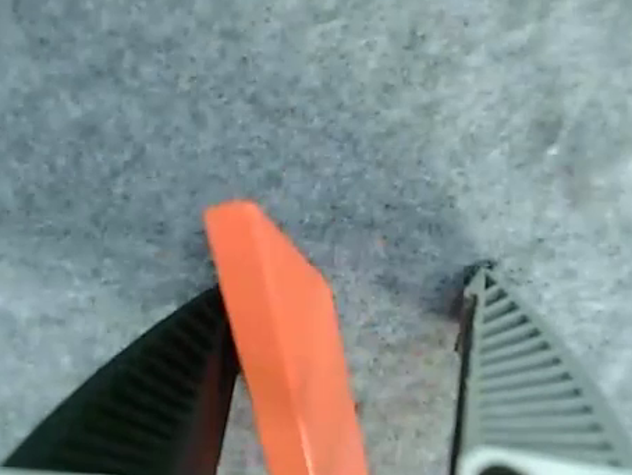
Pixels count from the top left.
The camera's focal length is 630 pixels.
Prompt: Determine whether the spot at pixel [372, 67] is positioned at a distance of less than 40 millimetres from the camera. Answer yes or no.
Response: no

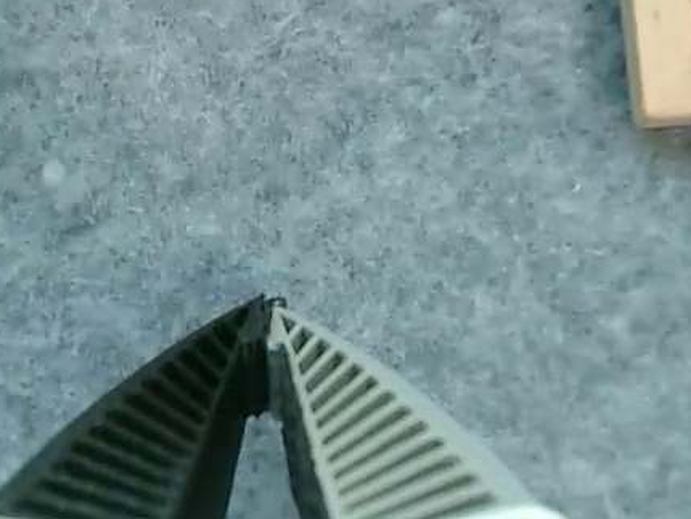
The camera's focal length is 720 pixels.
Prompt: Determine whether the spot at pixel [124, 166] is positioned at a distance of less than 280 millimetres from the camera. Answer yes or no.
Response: yes

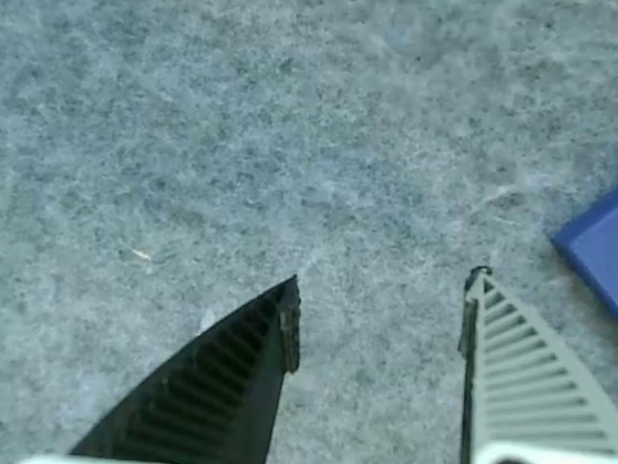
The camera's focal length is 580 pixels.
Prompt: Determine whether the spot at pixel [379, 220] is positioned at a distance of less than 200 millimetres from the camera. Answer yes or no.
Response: yes

